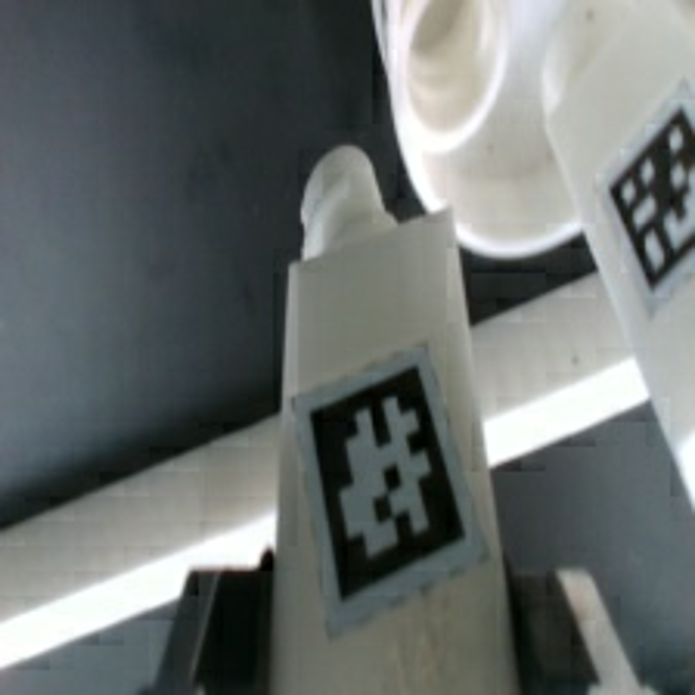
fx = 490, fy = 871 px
From the camera's point of view, is the surface at x=631, y=622 or the surface at x=91, y=169 farther away?
surface at x=631, y=622
distance from camera to the surface at x=339, y=103 in mm? Digits only.
172
Can you estimate how far the surface at x=535, y=110 is from the surface at x=76, y=221 in mm? Digits only.
165
How far back from the lens is the surface at x=290, y=169 in mm? Digits only.
180
I need to know if the surface at x=535, y=110 is closer than 200 mm to the camera. Reply YES or NO.
YES
Please tell me whether the surface at x=76, y=221 or the surface at x=209, y=519 is farther from the camera.
surface at x=209, y=519
